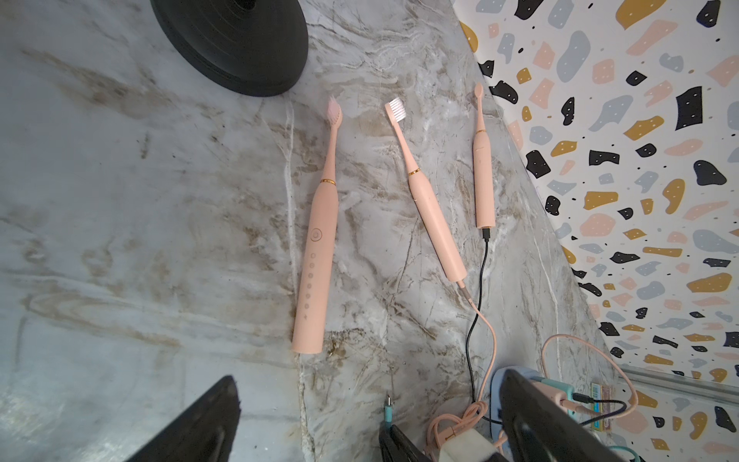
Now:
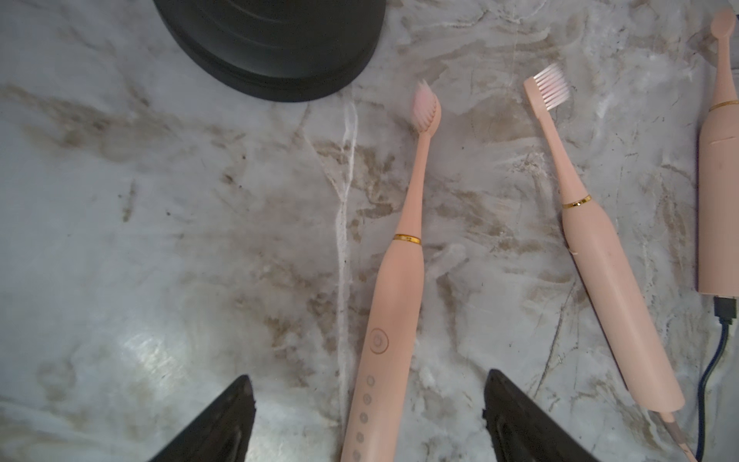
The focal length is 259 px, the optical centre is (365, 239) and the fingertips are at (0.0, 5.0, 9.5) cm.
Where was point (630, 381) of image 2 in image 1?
[445, 268]
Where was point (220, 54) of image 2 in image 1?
[207, 57]
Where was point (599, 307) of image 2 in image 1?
[428, 230]
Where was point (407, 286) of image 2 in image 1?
[329, 206]
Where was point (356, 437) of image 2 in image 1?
[306, 295]
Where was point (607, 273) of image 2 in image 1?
[430, 209]
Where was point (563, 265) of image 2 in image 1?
[411, 208]
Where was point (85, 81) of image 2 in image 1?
[106, 60]
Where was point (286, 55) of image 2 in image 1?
[251, 68]
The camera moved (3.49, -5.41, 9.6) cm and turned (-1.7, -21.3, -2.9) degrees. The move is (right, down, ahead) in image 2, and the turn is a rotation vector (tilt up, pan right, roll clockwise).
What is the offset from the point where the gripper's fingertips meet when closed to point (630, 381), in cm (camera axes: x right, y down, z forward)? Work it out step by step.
Same point in image 1: (445, 268)
Lens distortion: small
Without the rotation = (445, 268) rotated by (1.7, 21.3, 2.9) degrees = (568, 273)
Disparity in y = 273 - 381 = -108 px
Pixels from centre = 273 - 239 = 34 px
Depth = (focal length · move down - pixels from centre · move ahead) / disparity = (259 · (-5.41) - 34 · 9.6) / (-108) = (-1401.19 - 326.4) / (-108) = -1727.59 / (-108) = 16.0 cm
Right of the camera ≈ 16.5 cm
Down from the camera ≈ 8.1 cm
From the fingertips = (right, down, depth) - fingertips = (16.5, 8.1, 16.0) - (0.0, 5.0, 9.5) = (16.5, 3.1, 6.5) cm
Between the fingers? no
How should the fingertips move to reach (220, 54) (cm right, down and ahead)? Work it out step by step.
Same point in image 1: (207, 57)
Lens distortion: small
Without the rotation = (207, 57) rotated by (1.7, 21.3, 2.9) degrees = (325, 65)
Disparity in x = 325 - 220 = 105 px
Pixels from centre = 325 - 365 = -40 px
Depth = (focal length · move right - pixels from centre · move ahead) / disparity = (259 · 3.49 - (-40) · 9.6) / 105 = (903.91 - (-384)) / 105 = 1287.91 / 105 = 12.3 cm
Right of the camera ≈ -6.8 cm
Down from the camera ≈ -8.3 cm
From the fingertips = (right, down, depth) - fingertips = (-6.8, -8.3, 12.3) - (0.0, 5.0, 9.5) = (-6.8, -13.3, 2.8) cm
Between the fingers? no
